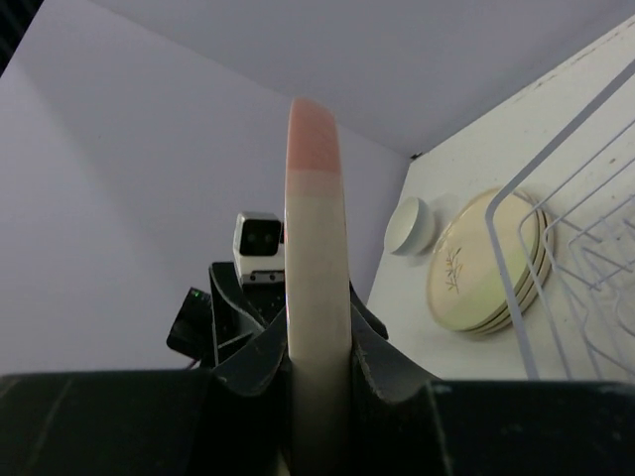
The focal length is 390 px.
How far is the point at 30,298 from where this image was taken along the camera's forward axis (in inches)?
29.72

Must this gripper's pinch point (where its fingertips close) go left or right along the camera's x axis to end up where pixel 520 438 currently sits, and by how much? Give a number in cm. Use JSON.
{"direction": "right", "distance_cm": 1.7}

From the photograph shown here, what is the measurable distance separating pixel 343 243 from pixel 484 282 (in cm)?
44.4

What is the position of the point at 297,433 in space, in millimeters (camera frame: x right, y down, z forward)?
(-6, 41, 85)

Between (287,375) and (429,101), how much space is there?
822 millimetres

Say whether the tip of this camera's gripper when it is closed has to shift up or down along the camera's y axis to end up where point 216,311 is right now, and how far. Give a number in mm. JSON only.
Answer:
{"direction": "down", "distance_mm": 40}

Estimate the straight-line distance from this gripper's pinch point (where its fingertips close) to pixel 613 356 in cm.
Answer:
32.4

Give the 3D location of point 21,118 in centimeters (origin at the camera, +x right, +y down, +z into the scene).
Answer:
(-62.4, -25.8, 79.1)

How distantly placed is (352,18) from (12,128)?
711 millimetres

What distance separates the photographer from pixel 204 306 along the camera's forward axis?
412 millimetres

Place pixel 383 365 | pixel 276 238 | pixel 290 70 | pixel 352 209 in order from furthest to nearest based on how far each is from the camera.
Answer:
pixel 352 209 → pixel 290 70 → pixel 276 238 → pixel 383 365

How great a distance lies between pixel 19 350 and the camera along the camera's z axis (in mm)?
739

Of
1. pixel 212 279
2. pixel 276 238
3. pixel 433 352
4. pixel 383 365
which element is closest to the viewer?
pixel 383 365

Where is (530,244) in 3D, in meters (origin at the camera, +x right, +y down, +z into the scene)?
(0.236, 0.000, 0.447)

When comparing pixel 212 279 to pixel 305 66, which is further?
pixel 305 66

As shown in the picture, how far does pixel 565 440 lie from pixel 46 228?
95.0 cm

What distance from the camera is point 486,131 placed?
0.694 meters

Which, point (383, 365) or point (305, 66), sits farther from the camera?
point (305, 66)

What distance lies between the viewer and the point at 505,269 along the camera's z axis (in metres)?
0.347

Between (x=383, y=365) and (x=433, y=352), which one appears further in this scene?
(x=433, y=352)

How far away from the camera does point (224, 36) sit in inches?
32.44

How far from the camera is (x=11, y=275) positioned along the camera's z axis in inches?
29.57

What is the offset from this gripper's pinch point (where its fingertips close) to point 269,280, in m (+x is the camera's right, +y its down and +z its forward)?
(-0.053, 0.017, 0.230)

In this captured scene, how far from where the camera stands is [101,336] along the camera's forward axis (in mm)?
783

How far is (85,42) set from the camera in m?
0.846

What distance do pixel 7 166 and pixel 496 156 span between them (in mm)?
928

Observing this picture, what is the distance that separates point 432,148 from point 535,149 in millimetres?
438
